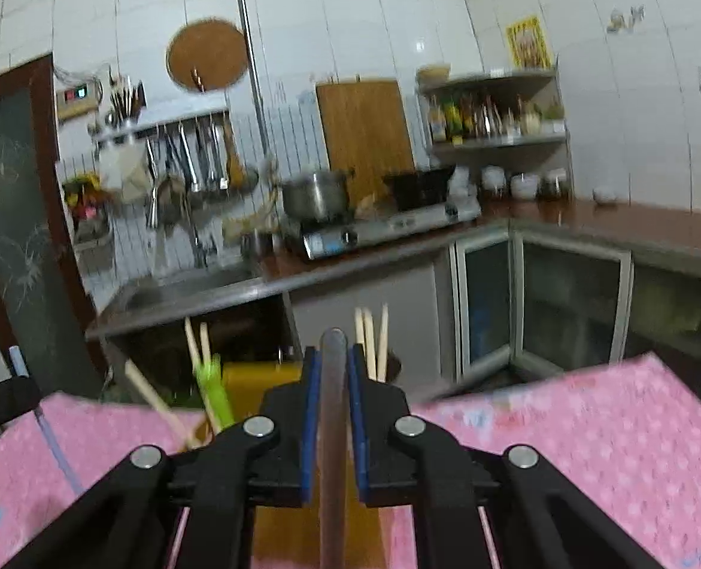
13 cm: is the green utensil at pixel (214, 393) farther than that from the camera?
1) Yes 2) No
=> 1)
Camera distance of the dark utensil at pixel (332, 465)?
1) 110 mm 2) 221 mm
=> 1)
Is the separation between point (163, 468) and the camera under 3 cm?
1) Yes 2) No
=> 2)
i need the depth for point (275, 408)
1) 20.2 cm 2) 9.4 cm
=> 2)
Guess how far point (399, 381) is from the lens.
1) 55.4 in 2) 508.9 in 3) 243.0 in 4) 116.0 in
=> 1)
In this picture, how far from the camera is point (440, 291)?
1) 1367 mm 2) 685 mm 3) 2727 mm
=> 1)
